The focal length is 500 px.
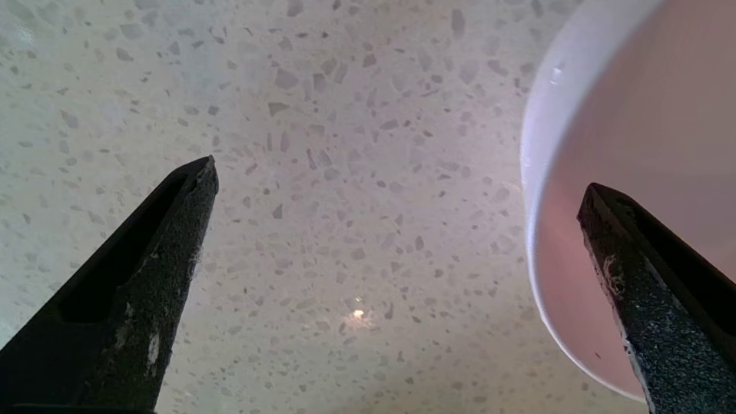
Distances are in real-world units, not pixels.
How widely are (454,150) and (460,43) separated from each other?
29 mm

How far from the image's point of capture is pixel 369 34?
12.4cm

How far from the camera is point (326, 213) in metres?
0.148

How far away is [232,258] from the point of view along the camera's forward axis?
0.504 feet

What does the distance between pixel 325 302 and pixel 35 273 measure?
0.091 metres

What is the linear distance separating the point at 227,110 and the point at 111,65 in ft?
0.099

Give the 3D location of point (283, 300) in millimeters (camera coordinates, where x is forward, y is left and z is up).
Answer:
(163, 28, -31)

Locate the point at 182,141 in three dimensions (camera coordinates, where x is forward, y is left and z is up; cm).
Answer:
(13.4, 5.0, 1.8)

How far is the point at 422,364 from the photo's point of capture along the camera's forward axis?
18.1 cm

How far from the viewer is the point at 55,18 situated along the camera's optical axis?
116 millimetres

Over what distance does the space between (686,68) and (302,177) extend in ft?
0.351

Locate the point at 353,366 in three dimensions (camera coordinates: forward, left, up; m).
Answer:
(0.179, 0.005, -0.057)

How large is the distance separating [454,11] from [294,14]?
0.039m

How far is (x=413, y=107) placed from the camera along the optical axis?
0.134 m

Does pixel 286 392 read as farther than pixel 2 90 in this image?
Yes

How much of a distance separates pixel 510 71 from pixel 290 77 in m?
0.057

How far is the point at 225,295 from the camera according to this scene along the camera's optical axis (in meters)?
0.160

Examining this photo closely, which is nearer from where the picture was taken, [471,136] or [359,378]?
[471,136]

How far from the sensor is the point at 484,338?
0.581ft

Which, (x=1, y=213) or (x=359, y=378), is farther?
(x=359, y=378)

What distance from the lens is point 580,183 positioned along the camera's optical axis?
14.6 centimetres
